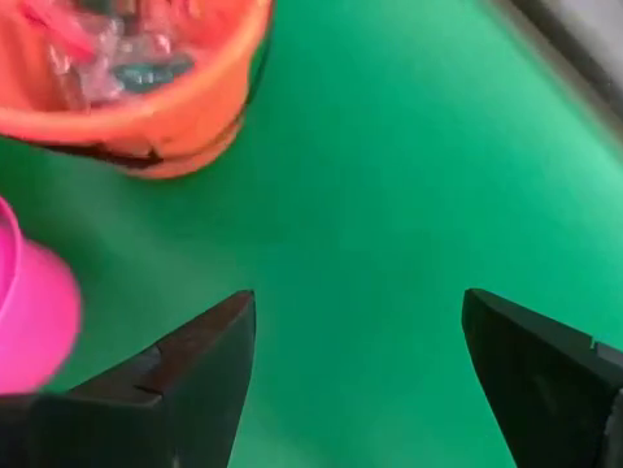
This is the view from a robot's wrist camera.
Is the left half of the image free of the part of the pink bucket @ (x=24, y=313)?
Answer: no
Would the pink bucket @ (x=24, y=313) have to move rightward in the picture to reach its centre?
Answer: yes
